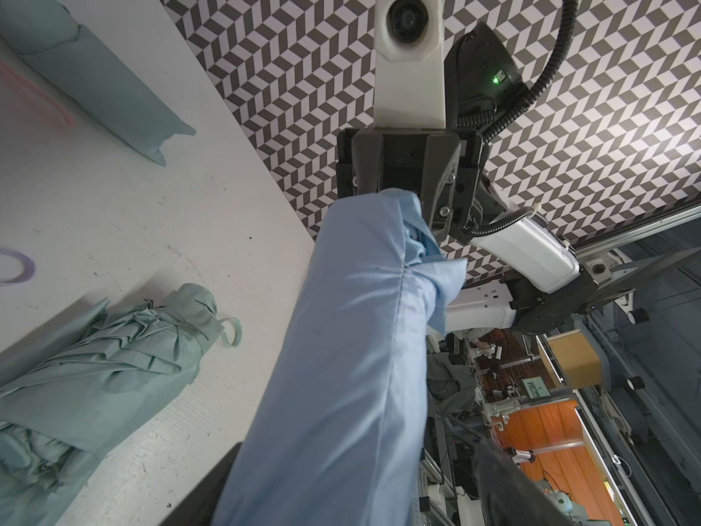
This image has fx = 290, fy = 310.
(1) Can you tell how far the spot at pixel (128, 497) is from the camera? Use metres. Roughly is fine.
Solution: 0.22
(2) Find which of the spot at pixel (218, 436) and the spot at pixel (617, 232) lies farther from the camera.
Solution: spot at pixel (617, 232)
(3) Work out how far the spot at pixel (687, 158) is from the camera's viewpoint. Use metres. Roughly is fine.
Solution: 0.65
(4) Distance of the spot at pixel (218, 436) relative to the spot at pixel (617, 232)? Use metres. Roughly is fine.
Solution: 0.95
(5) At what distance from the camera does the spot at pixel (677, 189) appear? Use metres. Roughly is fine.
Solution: 0.69
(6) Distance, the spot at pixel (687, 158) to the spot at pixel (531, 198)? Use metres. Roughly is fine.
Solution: 0.31
